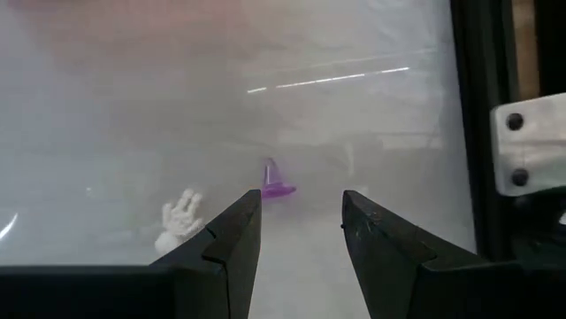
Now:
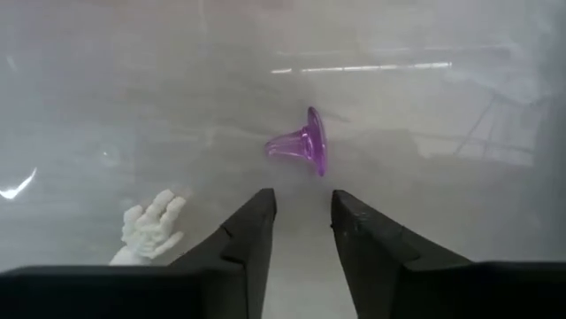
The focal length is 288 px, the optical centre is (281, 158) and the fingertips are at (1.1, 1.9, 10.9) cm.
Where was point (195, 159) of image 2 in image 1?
[206, 165]
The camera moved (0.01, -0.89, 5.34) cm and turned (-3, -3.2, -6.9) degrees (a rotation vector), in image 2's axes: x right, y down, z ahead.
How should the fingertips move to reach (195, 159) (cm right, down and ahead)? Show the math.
Same point in image 1: (206, 165)
Lens distortion: small
With the camera's turn undone = (206, 165) rotated by (3, 3.2, 6.9) degrees = (223, 142)
Shift in x = 223 - 195 = 28 px
Pixels from centre = 223 - 281 = -58 px
Depth = (focal length * move right - pixels from centre * move ahead) / shift = (288 * 0.01 - (-58) * 5.34) / 28 = (2.88 - (-309.72)) / 28 = 312.6 / 28 = 11.2 cm
Right of the camera = (x - centre x) * depth / focal length = (195 - 281) * 11.2 / 288 = -3.3 cm
Down from the camera = (y - centre y) * depth / focal length = (159 - 158) * 11.2 / 288 = 0.0 cm
From the fingertips = (right, down, depth) - fingertips = (-3.3, 0.0, 11.2) - (1.1, 1.9, 10.9) = (-4.4, -1.9, 0.3) cm
Between the fingers? maybe
